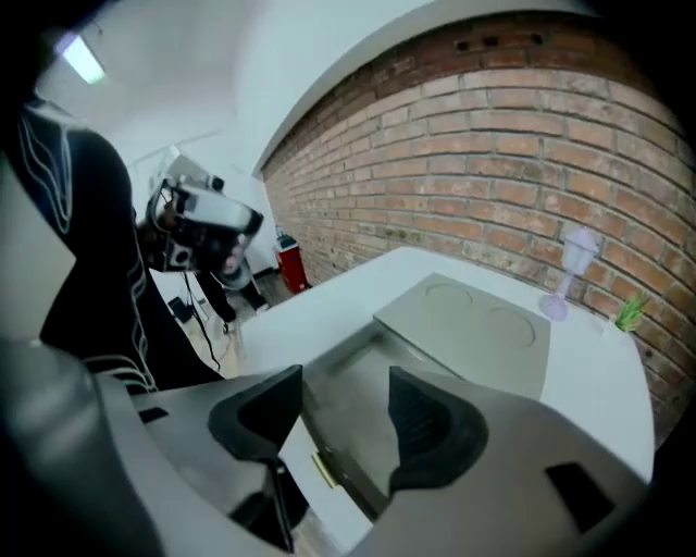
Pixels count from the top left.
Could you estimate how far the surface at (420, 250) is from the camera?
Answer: Maybe 21.5 inches.
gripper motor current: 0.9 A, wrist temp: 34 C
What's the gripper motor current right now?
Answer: The gripper motor current is 0.9 A.
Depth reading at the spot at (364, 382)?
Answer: 7.3 inches, roughly.
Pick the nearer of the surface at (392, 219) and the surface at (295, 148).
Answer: Going with the surface at (392, 219).
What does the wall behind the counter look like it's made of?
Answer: It looks like it's made of reddish-brown bricks with mortar between them.
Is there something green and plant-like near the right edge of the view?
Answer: Yes, a small green plant.
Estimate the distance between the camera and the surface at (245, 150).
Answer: About 57.7 inches from the camera.
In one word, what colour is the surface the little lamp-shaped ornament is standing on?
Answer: White
